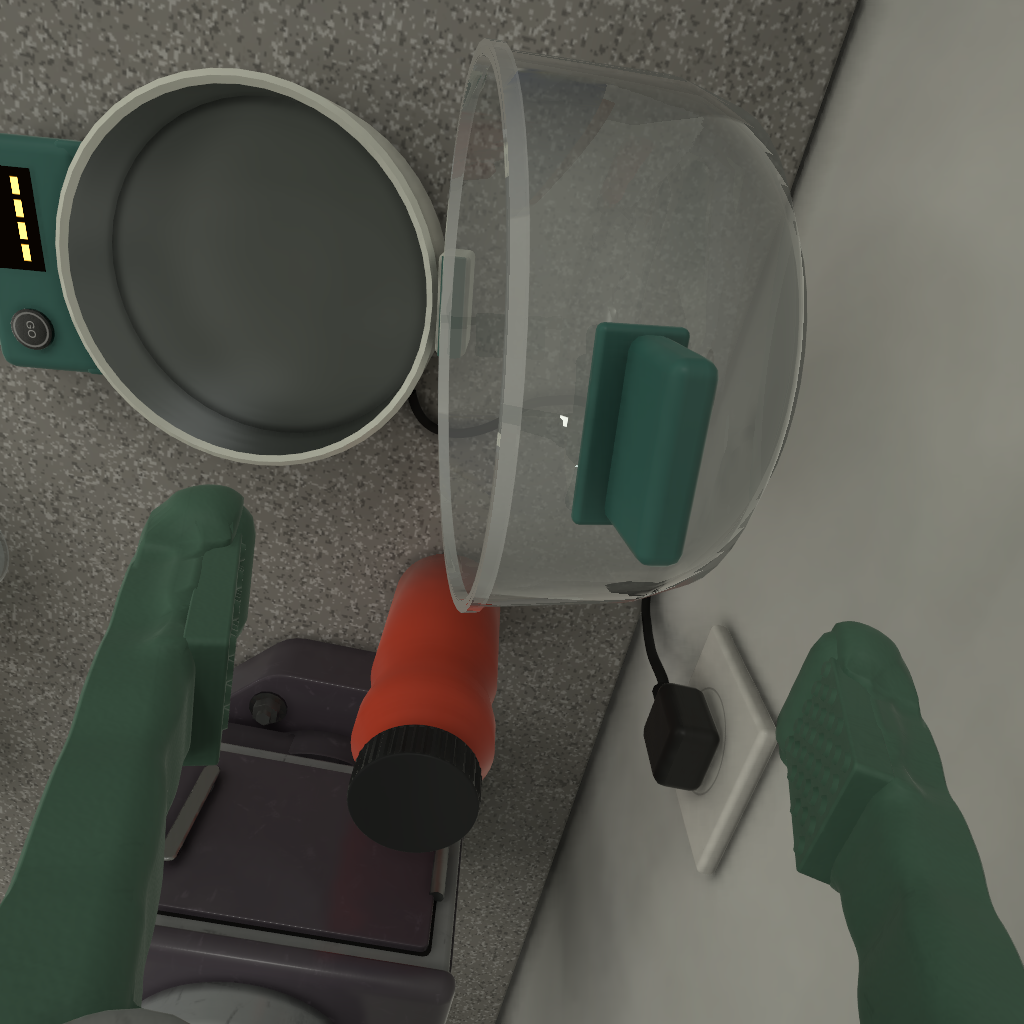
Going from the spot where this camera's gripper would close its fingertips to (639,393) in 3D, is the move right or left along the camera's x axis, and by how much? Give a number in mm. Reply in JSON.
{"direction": "right", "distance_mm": 26}

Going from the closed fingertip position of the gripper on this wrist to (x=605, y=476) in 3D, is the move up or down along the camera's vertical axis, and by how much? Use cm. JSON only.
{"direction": "up", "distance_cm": 3.0}

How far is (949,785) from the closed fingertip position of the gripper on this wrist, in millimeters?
148

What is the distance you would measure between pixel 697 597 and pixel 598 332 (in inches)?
10.96

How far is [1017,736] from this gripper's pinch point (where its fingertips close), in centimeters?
13.9

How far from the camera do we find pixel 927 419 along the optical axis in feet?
0.806

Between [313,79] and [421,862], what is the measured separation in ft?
1.449

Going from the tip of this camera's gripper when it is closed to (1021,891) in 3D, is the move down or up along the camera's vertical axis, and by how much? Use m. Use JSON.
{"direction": "down", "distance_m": 0.071}

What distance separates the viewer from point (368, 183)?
0.380 m

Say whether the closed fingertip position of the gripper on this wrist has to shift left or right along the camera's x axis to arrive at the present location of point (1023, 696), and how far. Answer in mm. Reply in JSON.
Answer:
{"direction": "right", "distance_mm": 127}

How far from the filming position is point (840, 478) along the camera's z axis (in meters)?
0.293

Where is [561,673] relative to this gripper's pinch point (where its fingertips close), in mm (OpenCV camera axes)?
(34, 101, 404)

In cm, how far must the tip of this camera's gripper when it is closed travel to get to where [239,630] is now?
5.2

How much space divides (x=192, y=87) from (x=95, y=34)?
0.340 feet

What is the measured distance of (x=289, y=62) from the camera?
0.383 meters

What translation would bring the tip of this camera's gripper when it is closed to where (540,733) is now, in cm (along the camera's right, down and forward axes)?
(1.9, 15.3, 42.7)

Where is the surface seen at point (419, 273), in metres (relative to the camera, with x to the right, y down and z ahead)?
(-0.051, -0.132, 0.398)

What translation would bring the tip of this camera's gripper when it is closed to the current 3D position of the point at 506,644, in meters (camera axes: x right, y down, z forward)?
(-0.008, 0.077, 0.394)

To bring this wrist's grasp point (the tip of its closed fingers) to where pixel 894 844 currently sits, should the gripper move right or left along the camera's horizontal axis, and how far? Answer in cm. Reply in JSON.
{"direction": "right", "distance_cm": 4.5}

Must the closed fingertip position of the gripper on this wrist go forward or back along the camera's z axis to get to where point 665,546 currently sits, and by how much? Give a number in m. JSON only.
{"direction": "forward", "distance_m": 0.033}
